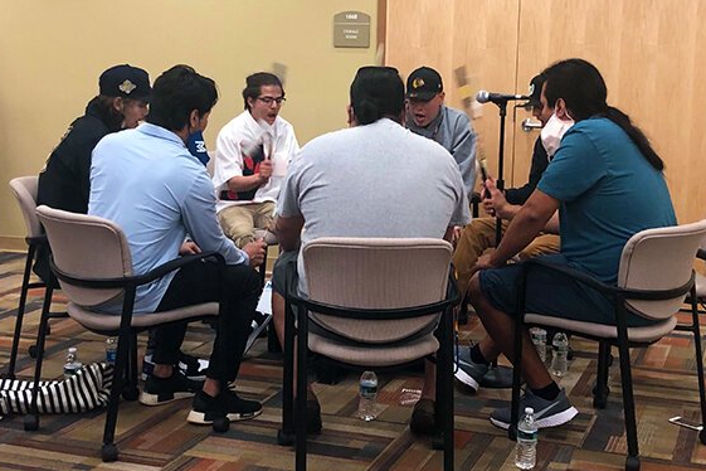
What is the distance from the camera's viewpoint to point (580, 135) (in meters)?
3.27

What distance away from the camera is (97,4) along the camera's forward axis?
250 inches

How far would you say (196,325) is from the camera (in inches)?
195

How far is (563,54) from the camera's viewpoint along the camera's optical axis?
5.55 m

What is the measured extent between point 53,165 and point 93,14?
2.69 metres

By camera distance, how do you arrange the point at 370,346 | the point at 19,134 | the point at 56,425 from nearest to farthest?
the point at 370,346
the point at 56,425
the point at 19,134

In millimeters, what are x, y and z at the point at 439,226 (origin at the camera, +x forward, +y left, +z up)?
(3112, -264, 29)

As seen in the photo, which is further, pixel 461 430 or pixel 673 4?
pixel 673 4

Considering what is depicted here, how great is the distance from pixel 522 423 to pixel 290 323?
827mm

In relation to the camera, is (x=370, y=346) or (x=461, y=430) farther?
(x=461, y=430)

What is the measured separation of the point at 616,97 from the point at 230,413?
2.99m

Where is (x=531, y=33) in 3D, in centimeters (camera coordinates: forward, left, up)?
(557, -97, 110)

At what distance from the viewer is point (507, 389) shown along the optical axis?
407 cm

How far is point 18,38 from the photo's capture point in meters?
6.54

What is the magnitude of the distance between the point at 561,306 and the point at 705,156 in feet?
8.25

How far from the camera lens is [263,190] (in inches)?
192

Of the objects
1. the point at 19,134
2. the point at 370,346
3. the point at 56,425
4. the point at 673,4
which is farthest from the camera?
the point at 19,134

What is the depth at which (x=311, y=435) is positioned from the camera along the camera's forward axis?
11.5 ft

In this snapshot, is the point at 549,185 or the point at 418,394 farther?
the point at 418,394

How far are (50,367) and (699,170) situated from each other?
136 inches

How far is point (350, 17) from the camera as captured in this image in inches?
232

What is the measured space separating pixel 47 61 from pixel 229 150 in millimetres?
2396

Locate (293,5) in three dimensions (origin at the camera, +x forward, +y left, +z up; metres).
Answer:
(6.01, 0.35, 1.36)
